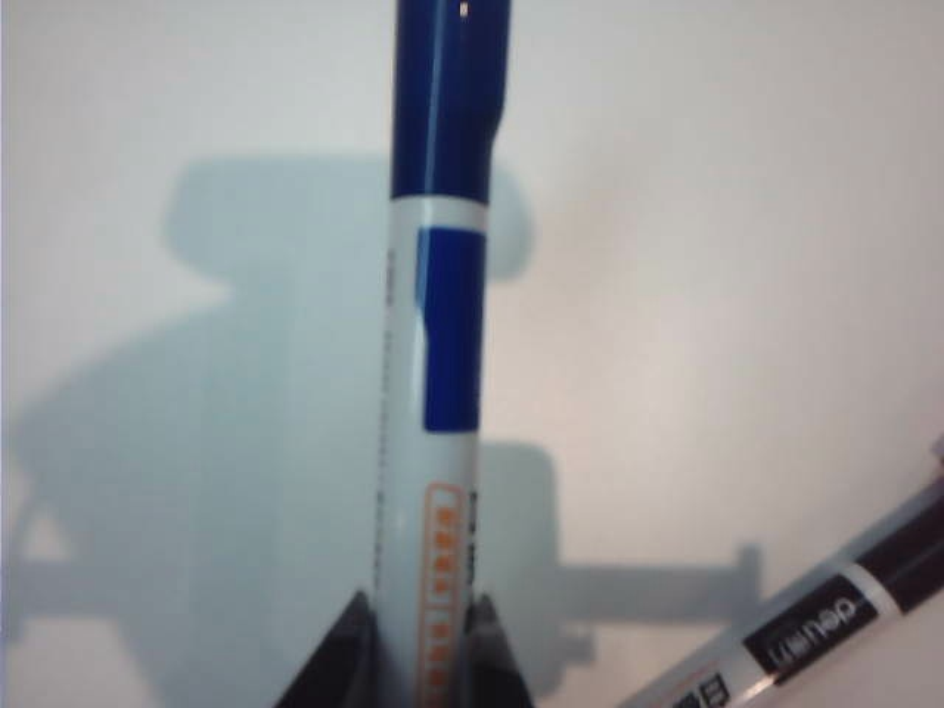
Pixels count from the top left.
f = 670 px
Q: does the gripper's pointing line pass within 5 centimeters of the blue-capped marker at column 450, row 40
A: nope
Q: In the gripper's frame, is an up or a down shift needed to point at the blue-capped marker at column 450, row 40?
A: up
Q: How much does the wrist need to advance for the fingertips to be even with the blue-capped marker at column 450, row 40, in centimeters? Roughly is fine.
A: approximately 2 centimeters
